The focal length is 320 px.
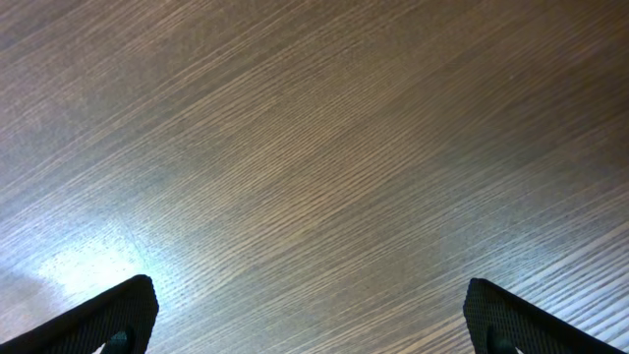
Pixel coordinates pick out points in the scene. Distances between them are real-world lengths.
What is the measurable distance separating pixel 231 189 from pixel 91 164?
4.89 inches

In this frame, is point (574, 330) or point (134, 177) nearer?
point (574, 330)

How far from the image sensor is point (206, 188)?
263mm

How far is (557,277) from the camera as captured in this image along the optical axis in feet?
0.805

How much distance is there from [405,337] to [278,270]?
115mm

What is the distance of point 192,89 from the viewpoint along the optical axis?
26.3 centimetres

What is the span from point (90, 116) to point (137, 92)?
4.6 cm

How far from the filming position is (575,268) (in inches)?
9.61

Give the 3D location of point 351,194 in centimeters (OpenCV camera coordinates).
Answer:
(3.2, 1.5, 25.5)

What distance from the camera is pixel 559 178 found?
24.3 cm

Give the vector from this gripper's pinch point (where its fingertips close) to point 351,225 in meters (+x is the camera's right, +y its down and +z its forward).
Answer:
(0.032, 0.005, 0.161)

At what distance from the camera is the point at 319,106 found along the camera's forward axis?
0.837 ft

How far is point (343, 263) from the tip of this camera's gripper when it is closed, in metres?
0.168

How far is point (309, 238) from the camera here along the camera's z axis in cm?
25.8

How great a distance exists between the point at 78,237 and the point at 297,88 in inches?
8.97

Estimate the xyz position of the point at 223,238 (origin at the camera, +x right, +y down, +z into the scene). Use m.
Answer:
(-0.073, 0.052, 0.263)

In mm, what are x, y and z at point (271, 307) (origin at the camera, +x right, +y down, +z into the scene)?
(-33, 108, 262)

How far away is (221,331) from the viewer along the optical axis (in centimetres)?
26.6

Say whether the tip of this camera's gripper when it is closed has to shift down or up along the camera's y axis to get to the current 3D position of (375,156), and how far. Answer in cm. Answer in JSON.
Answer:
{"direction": "up", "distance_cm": 5.0}

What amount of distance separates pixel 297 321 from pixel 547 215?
214mm

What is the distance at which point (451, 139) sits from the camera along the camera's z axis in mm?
248

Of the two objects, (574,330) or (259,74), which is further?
(259,74)

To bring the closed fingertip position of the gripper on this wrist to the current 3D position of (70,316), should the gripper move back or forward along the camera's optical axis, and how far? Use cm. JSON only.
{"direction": "back", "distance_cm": 2.9}

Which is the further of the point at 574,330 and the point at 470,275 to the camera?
the point at 470,275

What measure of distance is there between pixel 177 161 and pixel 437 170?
21.1 centimetres
